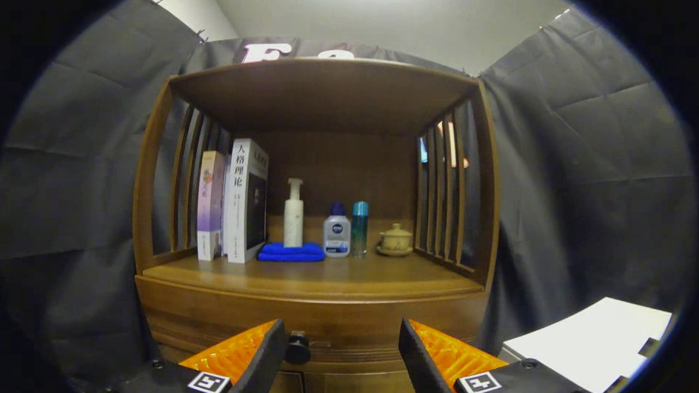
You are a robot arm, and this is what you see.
the saucer at (x=395, y=253) camera range: 53.6 centimetres
estimated depth of pixel (x=219, y=383): 5.1 centimetres
the folded blue cloth at (x=290, y=252) camera depth: 45.9 centimetres
straight-line distance pixel (x=287, y=317) to the white pump bottle at (x=293, y=214): 30.3 centimetres
the cabinet at (x=312, y=298) depth: 26.9 centimetres
distance from camera to the slim teal bottle at (x=359, y=226): 54.5 centimetres
depth margin pixel (x=360, y=118) over pixel (x=255, y=363): 48.4 centimetres
